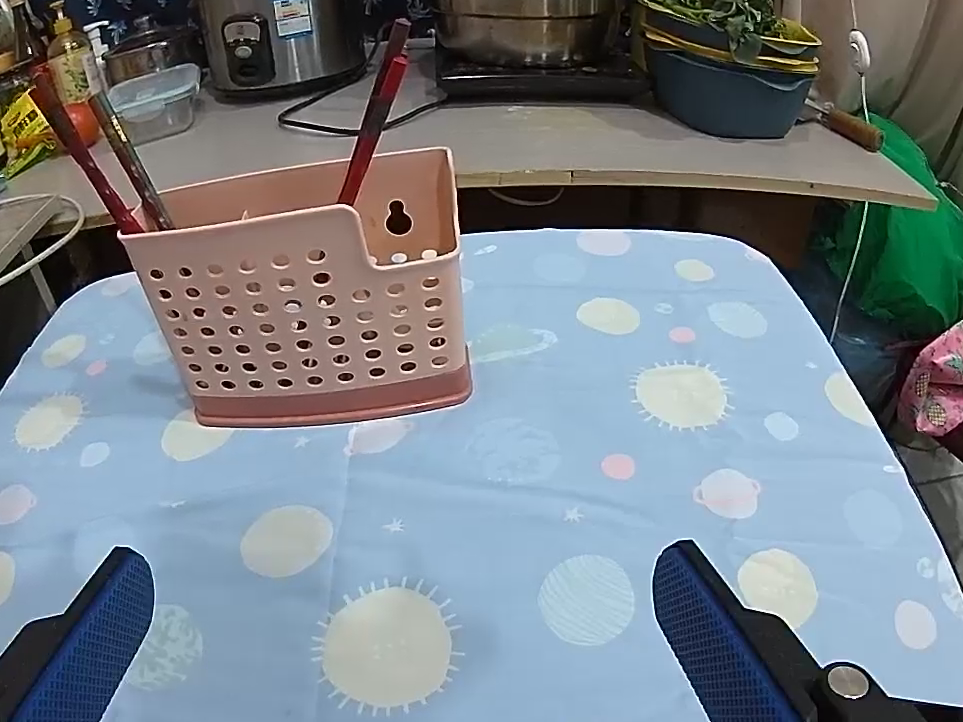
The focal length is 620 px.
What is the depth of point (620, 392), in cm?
37.7
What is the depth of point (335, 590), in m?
0.30
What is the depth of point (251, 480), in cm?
35.9
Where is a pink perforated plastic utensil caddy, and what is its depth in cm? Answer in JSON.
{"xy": [297, 307], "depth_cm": 33.6}
